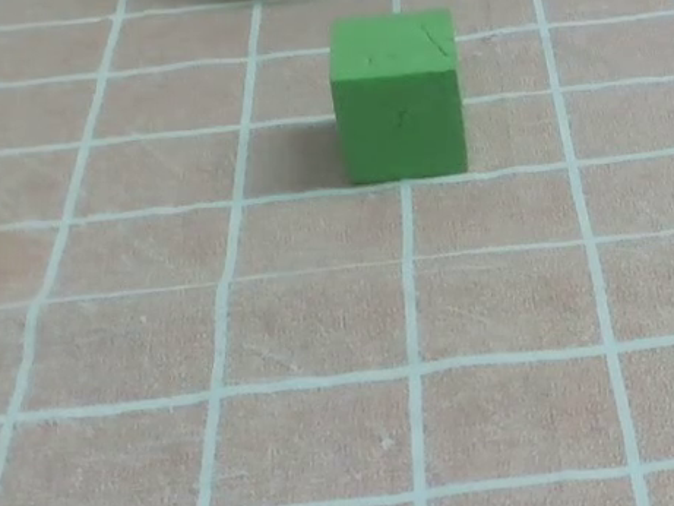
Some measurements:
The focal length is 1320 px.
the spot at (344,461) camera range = 30.6 centimetres
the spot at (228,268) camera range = 36.8 centimetres
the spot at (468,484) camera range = 29.4 centimetres
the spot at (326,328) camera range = 34.3 centimetres
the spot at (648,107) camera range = 39.9 centimetres
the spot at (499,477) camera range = 29.4 centimetres
